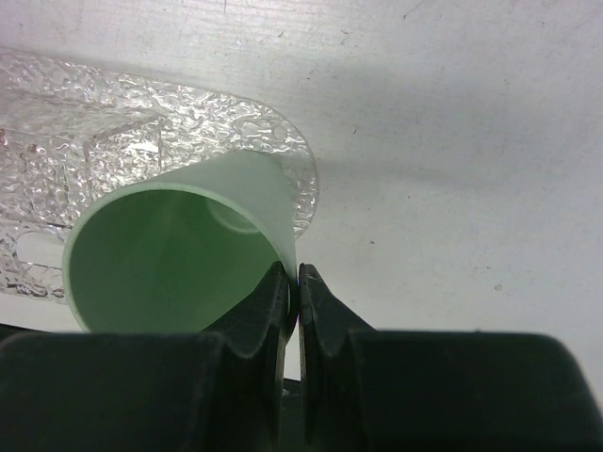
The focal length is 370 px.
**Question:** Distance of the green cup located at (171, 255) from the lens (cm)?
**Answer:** Approximately 19.0 cm.

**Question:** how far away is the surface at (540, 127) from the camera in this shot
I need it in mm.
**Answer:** Somewhere near 226 mm.

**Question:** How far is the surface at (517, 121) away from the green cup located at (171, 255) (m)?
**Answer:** Roughly 0.218 m in a straight line.

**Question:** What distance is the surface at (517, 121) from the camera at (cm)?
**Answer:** Close to 22.6 cm.

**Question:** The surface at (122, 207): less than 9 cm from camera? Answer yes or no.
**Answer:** no

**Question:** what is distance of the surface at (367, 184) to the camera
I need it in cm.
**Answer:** I'd say 24.9 cm.

